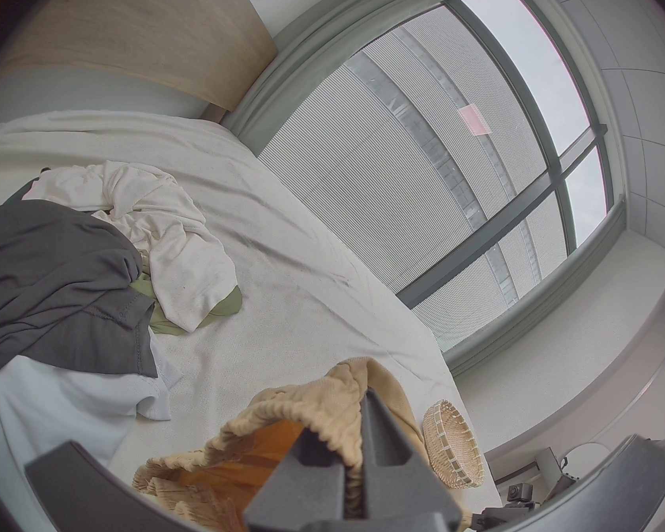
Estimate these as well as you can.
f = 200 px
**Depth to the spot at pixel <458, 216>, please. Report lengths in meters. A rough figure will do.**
It's roughly 1.22 m from the lens.

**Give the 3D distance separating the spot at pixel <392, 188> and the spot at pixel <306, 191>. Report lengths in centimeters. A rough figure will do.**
Somewhere around 50 cm.

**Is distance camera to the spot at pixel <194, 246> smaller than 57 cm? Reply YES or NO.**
YES.

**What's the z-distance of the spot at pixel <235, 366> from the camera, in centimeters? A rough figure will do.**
The depth is 24 cm.

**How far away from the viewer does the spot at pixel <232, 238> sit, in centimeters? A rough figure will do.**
41 cm from the camera.

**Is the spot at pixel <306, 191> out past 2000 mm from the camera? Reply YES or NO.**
NO.

